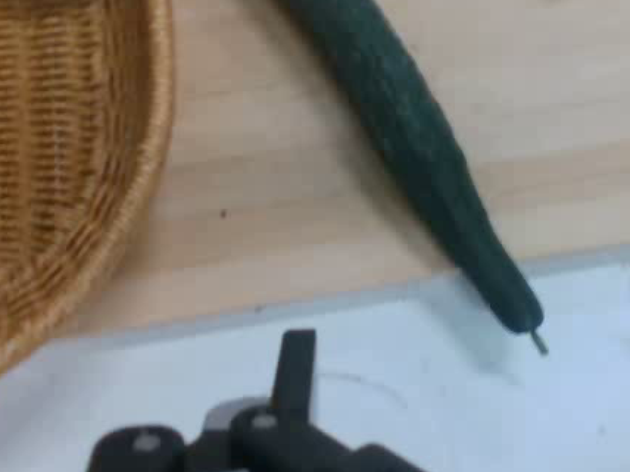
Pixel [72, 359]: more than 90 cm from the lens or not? no
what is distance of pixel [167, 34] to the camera around 36.0 cm
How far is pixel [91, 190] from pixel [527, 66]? around 20.7 cm
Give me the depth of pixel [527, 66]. around 40.4 cm
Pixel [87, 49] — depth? around 42.4 cm
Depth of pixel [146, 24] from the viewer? around 37.0 cm
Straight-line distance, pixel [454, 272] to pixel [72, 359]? around 17.1 cm
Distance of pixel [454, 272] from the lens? around 39.0 cm
